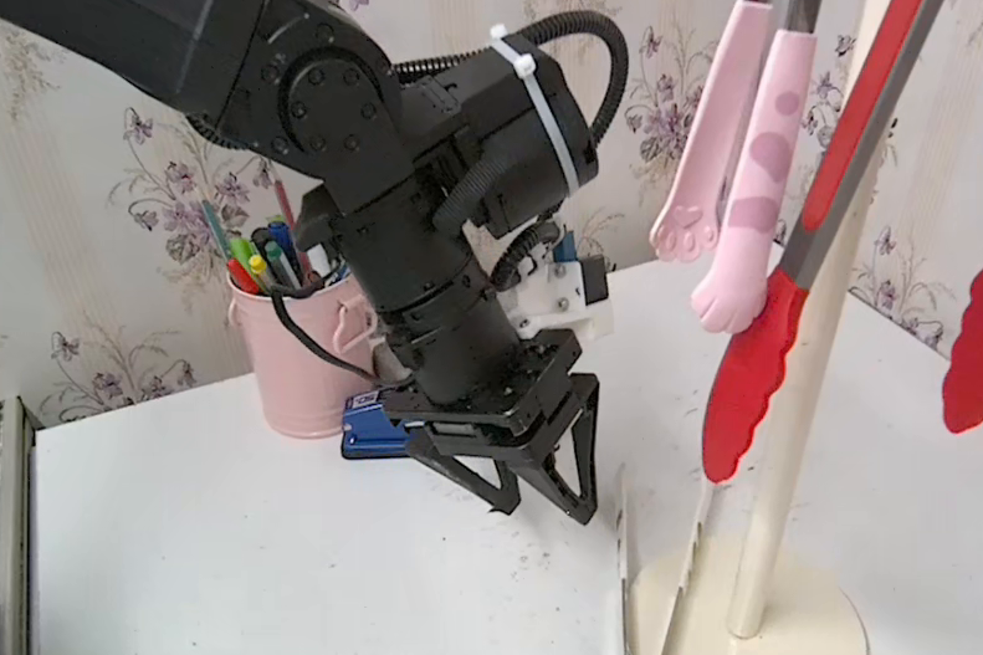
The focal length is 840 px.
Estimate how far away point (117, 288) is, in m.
0.687
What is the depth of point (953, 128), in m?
0.693
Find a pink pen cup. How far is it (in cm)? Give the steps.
Pixel: (300, 387)
Endpoints: (300, 297), (314, 438)
Size in the image = sqrt((314 - 300)^2 + (438 - 297)^2) = 142 px
Physical size ≈ 10.5 cm
Distance = focal length * physical size / size in the image = 840 * 10.5 / 142 = 62.1 cm
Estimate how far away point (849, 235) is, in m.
0.329
